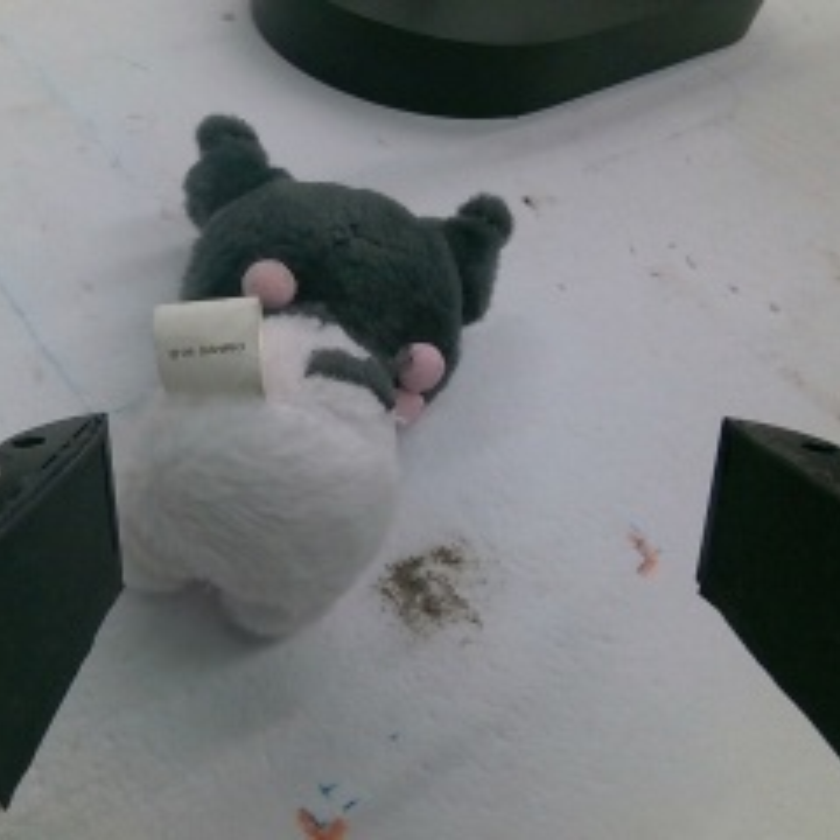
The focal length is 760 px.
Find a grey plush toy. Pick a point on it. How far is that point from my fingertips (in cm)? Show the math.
Where the fingertips would meet: pixel (401, 470), depth ≈ 11.4 cm
Grey plush toy: pixel (323, 250), depth ≈ 15.3 cm
Ahead = object depth − fingertip depth = 15.3 − 11.4 = 3.9 cm
Right of the fingertips ≈ -1.2 cm
Down from the fingertips ≈ -4.2 cm
Straight-line distance = √(ahead² + right² + down²) = √(3.9² + (-1.2)² + (-4.2)²) = 5.9 cm
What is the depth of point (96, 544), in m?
0.09
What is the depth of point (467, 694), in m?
0.16
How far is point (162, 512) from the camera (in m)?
0.13
